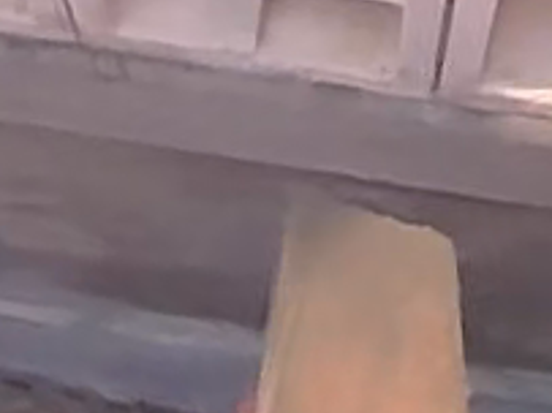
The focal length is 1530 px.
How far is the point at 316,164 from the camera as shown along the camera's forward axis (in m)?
0.913

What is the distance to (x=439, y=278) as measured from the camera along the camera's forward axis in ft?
2.133

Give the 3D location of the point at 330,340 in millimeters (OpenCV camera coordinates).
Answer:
(21, 52, 590)

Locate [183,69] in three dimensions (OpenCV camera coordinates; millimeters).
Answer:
(-51, -76, 856)

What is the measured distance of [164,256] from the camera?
3.949 ft

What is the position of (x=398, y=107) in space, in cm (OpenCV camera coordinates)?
(6.8, -5.5, 84.6)

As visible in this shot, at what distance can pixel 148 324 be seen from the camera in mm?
1357

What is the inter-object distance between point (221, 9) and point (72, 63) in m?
0.098

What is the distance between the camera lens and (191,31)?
2.726 feet

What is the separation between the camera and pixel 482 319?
3.858 ft

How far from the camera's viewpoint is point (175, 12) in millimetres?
823

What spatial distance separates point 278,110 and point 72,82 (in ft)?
0.385

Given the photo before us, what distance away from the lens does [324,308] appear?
0.601 meters

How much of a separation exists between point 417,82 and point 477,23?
6.5cm

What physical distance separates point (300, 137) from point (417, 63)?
0.363ft

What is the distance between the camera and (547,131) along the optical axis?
83.7cm
